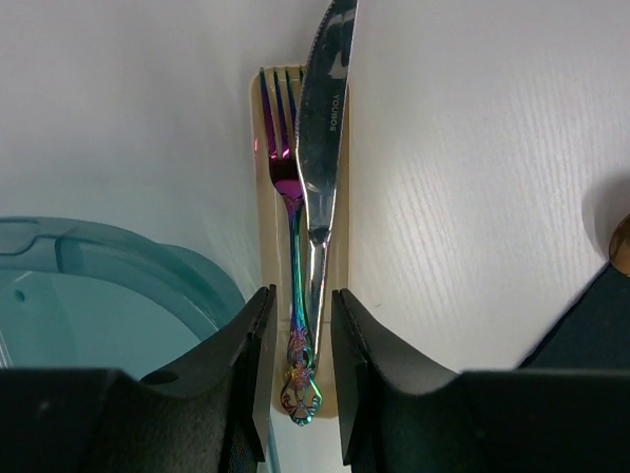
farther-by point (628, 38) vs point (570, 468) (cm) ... 16
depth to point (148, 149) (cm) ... 23
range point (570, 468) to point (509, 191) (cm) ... 21
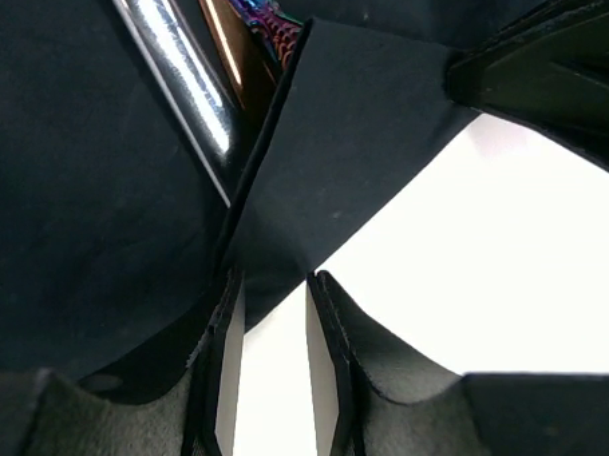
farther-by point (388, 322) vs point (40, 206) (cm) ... 6
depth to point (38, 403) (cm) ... 4
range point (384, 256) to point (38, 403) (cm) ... 15
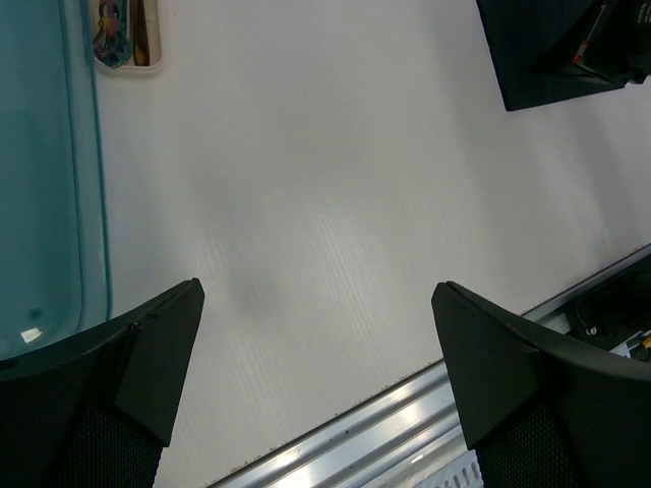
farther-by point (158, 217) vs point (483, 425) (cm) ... 19
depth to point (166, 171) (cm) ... 31
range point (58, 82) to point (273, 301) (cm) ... 23
